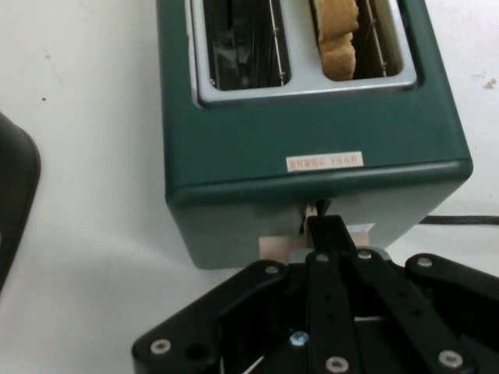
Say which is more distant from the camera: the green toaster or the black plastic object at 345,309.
The green toaster.
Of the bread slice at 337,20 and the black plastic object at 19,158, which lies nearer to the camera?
The bread slice.
